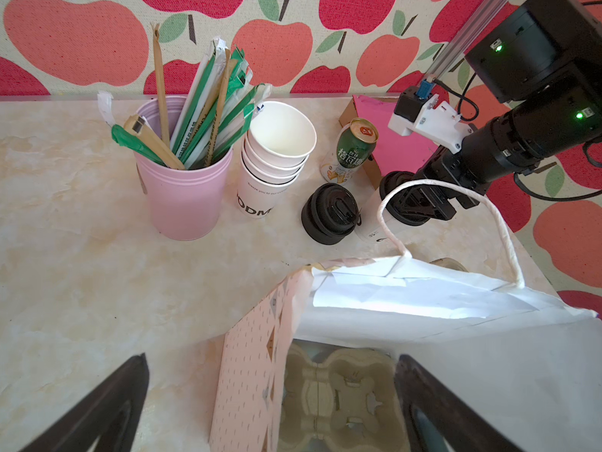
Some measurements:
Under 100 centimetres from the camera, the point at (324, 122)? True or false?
True.
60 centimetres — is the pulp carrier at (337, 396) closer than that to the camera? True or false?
True.
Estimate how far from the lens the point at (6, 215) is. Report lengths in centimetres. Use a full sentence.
From where the picture was taken, the point at (6, 215) is about 28.9 centimetres away.
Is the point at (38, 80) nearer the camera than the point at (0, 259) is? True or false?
False.
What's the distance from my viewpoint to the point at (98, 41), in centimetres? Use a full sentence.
The point at (98, 41) has a depth from the camera of 37.3 centimetres.
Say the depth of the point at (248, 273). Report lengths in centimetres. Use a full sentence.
The picture puts the point at (248, 273) at a depth of 38.6 centimetres.
